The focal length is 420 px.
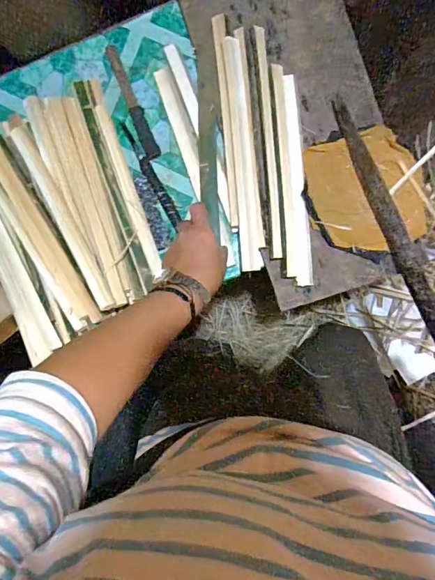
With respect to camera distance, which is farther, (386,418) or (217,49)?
(217,49)

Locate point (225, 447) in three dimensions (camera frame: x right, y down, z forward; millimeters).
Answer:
(6, 111, 297)

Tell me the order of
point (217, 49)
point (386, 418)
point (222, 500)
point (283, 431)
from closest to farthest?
point (222, 500), point (283, 431), point (386, 418), point (217, 49)

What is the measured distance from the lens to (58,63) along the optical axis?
63.2cm

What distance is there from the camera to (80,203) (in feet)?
1.844

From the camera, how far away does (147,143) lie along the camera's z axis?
2.018ft

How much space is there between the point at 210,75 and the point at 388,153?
26.5 centimetres

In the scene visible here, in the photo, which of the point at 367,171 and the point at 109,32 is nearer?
the point at 367,171

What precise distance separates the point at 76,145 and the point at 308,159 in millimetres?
318

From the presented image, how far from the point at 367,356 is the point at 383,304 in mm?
257

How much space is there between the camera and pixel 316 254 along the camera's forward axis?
22.76 inches

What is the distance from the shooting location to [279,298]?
582mm

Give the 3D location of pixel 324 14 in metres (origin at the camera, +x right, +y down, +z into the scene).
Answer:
(0.149, -0.385, 0.586)

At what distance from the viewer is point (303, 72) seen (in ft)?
1.926

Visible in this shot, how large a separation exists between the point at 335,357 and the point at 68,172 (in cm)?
47.8

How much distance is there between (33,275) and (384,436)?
1.658ft

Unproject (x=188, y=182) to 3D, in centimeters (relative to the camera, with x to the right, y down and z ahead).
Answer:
(-4.2, -15.5, 61.0)

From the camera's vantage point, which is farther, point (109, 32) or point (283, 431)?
point (109, 32)

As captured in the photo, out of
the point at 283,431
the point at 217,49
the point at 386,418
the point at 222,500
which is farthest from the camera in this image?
the point at 217,49

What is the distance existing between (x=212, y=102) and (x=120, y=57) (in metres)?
0.168

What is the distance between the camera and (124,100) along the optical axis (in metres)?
0.626

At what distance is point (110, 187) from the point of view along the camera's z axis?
22.45 inches

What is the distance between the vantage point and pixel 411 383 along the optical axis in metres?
0.889
